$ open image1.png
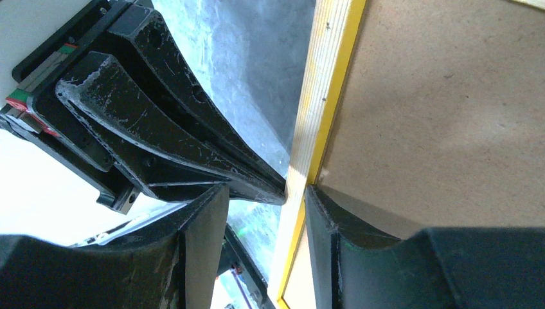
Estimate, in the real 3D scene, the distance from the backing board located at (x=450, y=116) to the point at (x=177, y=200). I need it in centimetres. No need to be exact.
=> 15
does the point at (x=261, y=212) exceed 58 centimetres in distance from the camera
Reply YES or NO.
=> NO
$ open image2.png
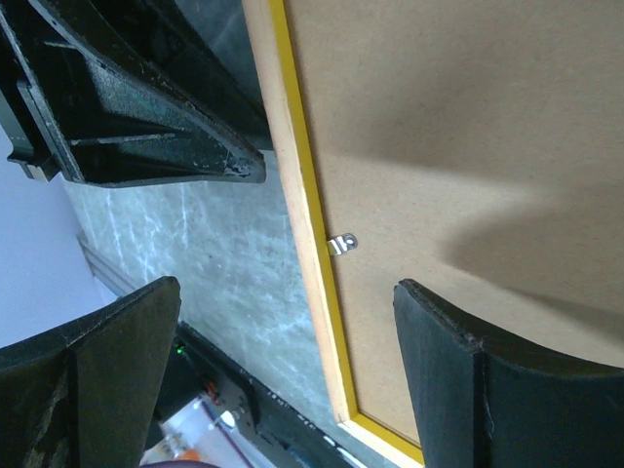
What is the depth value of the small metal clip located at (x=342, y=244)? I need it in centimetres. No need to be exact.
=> 20
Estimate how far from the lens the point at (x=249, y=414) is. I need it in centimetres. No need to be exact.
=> 40
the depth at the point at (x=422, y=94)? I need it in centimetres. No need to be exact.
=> 14
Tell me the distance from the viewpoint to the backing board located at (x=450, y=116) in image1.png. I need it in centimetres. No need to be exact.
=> 8
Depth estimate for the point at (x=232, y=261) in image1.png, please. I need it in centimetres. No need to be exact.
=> 43
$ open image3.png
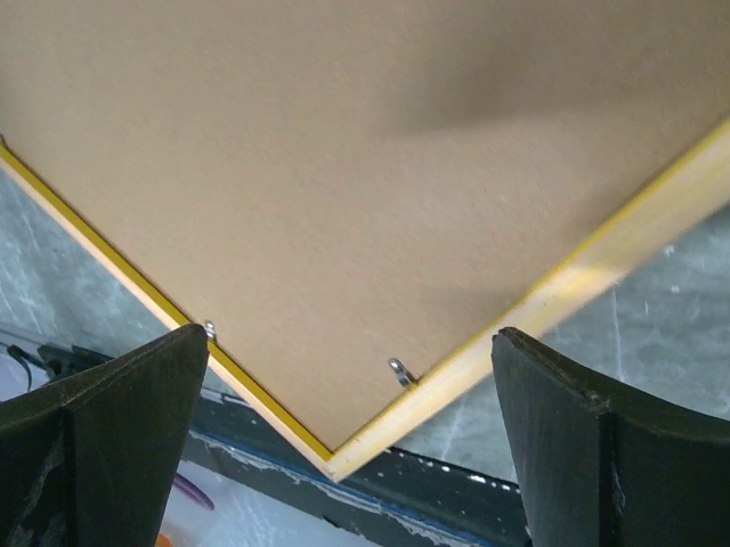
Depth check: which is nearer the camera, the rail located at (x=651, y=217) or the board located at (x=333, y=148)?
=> rail
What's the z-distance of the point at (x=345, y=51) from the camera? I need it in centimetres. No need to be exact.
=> 19
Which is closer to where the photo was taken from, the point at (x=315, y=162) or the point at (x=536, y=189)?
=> point at (x=536, y=189)
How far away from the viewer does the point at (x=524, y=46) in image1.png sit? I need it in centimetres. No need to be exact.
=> 6
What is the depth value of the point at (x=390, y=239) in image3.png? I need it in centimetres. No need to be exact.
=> 22
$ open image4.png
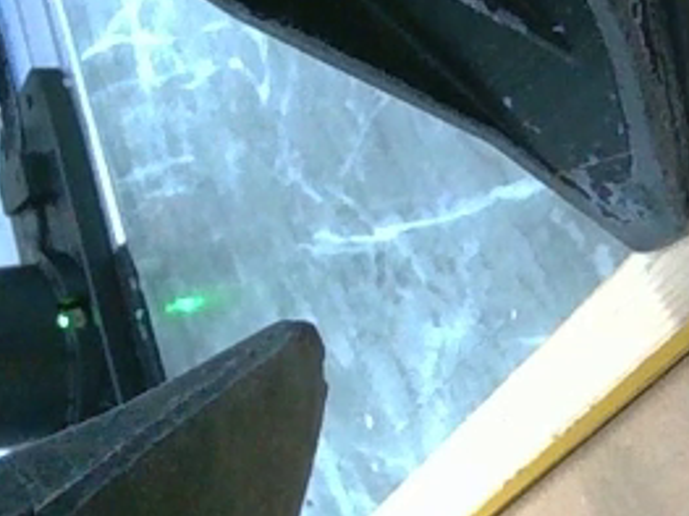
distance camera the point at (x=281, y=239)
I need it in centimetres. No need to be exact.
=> 32
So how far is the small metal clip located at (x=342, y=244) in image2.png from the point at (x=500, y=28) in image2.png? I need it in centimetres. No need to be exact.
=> 11
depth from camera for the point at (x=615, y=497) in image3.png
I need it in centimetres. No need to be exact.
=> 7
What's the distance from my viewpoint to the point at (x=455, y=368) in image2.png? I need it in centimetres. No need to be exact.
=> 9
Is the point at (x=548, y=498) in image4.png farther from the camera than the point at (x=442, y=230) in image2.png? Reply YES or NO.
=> YES
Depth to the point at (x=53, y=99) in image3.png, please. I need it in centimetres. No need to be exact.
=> 30
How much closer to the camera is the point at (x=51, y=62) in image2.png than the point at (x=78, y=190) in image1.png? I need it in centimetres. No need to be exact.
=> 41
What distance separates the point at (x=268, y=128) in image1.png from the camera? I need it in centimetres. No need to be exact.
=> 20
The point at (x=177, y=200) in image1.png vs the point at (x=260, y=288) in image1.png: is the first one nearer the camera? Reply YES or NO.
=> YES
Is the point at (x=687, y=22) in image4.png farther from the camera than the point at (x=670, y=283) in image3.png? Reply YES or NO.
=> NO
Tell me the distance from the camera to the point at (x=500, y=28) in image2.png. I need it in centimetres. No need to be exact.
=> 12
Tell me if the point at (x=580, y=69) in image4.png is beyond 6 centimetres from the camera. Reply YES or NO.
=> YES
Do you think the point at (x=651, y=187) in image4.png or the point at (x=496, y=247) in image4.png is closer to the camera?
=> point at (x=651, y=187) in image4.png
